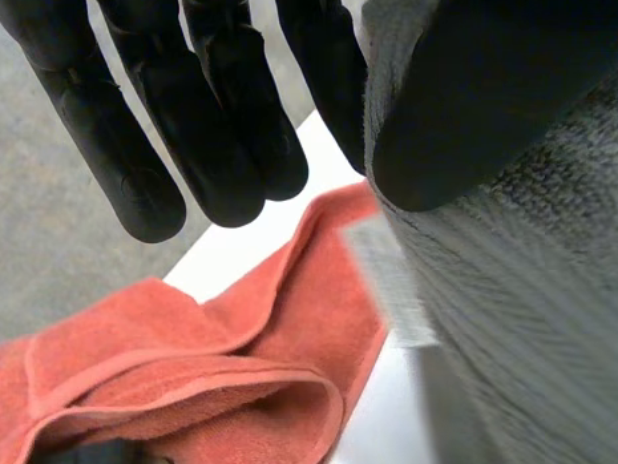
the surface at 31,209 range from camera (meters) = 0.596
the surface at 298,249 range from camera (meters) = 0.432
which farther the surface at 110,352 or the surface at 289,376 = surface at 110,352
